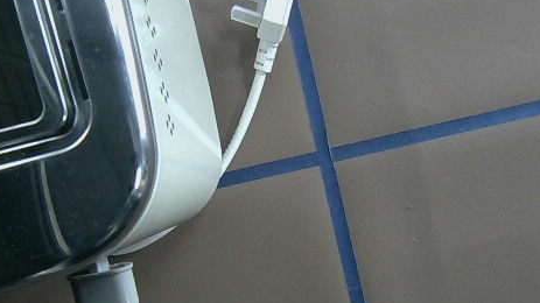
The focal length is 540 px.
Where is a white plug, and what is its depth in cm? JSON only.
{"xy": [273, 2], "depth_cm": 32.7}
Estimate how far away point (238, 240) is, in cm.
37.0
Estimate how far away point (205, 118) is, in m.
0.316
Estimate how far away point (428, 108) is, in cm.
36.2
